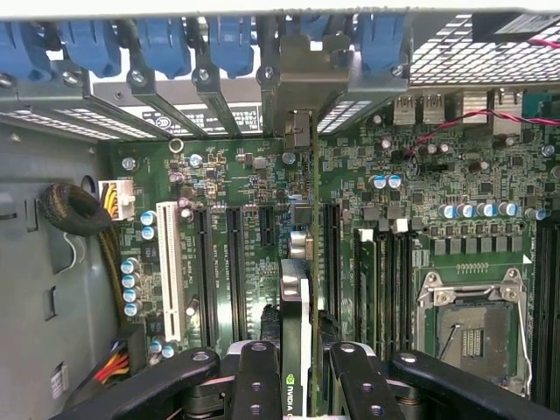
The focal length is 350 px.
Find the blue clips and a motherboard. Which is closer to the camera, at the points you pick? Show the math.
Blue clips: pixel (167, 45), depth: about 9.2 cm
Motherboard: pixel (220, 175), depth: about 21.7 cm
Compare the depths: 9.2 < 21.7
Answer: blue clips
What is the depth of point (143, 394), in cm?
8.1
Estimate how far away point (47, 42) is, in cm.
9.9
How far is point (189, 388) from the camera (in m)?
0.091
